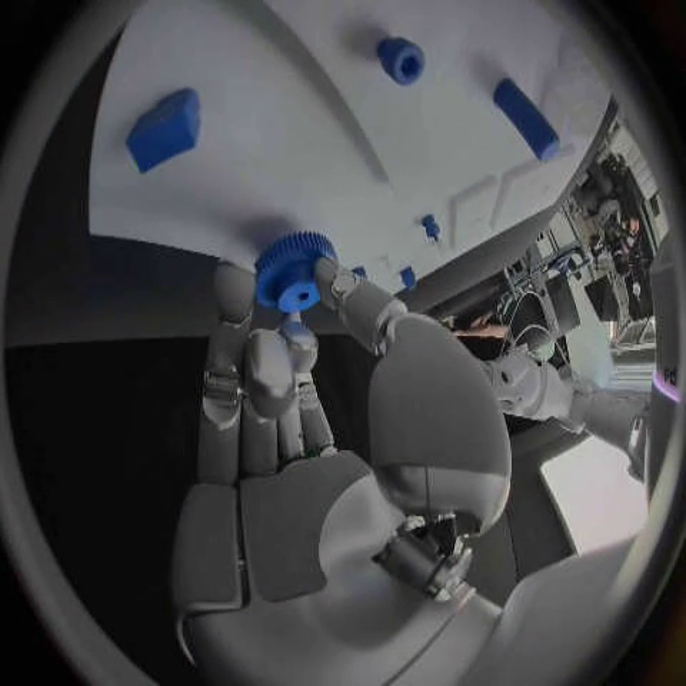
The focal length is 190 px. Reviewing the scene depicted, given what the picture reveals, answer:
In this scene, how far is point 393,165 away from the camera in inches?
3.85

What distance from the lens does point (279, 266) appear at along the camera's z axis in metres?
0.115

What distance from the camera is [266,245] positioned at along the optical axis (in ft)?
0.436

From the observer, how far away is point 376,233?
166 millimetres

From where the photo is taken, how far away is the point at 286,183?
0.094m

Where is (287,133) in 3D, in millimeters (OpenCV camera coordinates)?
(-23, -78, 68)

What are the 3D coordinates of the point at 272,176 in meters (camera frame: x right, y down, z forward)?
(-0.036, -0.072, 0.086)

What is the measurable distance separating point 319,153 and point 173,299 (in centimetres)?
15.9

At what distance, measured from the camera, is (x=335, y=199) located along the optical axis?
11.6 centimetres

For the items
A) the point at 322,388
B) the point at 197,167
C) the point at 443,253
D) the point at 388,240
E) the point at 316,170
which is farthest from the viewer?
the point at 322,388

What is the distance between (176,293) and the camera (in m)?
0.134

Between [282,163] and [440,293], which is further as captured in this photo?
[440,293]

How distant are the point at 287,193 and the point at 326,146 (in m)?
0.033

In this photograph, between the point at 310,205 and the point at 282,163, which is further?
the point at 310,205

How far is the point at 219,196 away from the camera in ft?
0.270

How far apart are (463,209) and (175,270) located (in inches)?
10.11

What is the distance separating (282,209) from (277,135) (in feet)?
0.145

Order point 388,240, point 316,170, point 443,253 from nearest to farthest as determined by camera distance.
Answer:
1. point 316,170
2. point 388,240
3. point 443,253

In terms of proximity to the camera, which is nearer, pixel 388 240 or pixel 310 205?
pixel 310 205

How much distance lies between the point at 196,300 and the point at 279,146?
146 millimetres

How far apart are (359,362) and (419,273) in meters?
0.886

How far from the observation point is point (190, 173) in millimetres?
63

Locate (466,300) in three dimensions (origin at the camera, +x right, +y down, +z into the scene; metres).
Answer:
(0.934, -0.240, 1.198)
